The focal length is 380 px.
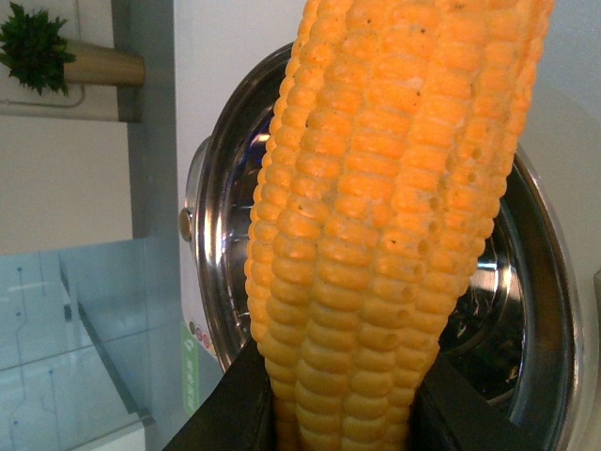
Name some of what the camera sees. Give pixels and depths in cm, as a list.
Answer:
- pot (213, 215): 29.4 cm
- corn (394, 215): 6.2 cm

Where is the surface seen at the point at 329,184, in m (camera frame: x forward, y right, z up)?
(0.065, 0.005, 0.008)

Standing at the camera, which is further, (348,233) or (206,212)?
(206,212)

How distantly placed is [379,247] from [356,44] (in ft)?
0.114

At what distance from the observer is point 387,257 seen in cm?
6.2

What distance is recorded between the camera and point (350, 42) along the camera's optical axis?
64 millimetres

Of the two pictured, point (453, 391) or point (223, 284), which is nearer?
point (453, 391)

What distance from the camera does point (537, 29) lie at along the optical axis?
0.205ft

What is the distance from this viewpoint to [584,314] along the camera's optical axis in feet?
0.339

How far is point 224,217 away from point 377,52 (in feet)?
0.801

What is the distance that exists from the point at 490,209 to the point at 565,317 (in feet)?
0.206

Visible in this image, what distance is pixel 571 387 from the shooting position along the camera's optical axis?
4.12 inches

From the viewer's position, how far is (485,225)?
0.215 feet

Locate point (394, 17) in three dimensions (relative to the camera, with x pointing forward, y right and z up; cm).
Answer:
(6.1, 1.5, 3.5)

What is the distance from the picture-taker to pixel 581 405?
0.348ft

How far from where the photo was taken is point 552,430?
4.28 inches
